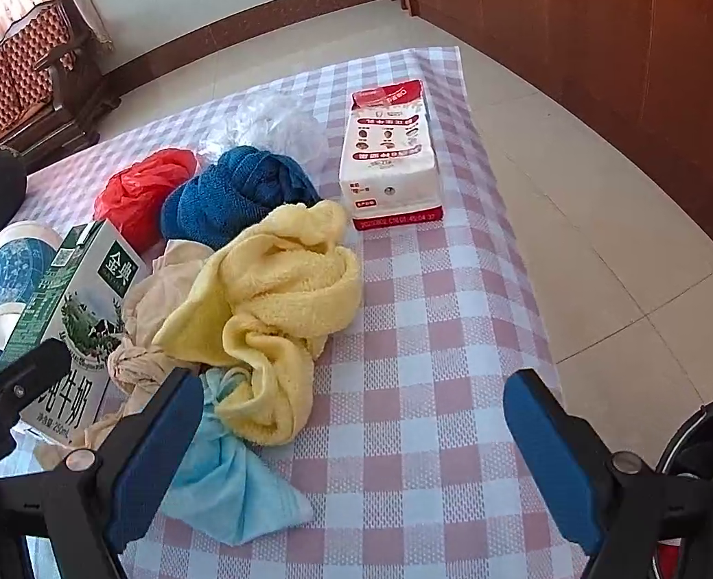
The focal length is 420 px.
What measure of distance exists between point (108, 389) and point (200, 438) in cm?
10.7

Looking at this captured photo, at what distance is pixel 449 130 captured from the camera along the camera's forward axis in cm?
28.8

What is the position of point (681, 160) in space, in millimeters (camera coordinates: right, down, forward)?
(691, -255, 664)

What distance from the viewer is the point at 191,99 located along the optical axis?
1.759m

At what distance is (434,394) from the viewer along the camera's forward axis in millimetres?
166

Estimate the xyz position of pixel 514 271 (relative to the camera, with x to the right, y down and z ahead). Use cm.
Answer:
(8.6, -0.9, 21.8)

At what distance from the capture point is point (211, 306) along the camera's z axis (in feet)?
0.518

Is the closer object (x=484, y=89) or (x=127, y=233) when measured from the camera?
(x=127, y=233)

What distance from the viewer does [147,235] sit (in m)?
0.263

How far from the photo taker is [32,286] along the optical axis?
0.222 meters

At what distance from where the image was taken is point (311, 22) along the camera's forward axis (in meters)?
2.156

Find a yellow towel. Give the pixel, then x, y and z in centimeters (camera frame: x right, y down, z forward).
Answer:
[278,306], at (-2.9, 0.7, 15.9)

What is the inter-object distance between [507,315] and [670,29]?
31.39 inches

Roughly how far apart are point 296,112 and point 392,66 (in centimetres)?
16.5

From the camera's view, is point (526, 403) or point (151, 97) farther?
point (151, 97)

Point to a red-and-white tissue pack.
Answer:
(392, 155)

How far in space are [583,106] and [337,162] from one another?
38.96 inches

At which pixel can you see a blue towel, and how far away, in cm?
(237,189), 22.9 cm

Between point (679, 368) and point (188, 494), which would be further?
point (679, 368)

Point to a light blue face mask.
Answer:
(237, 484)

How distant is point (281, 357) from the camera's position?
16.0 cm
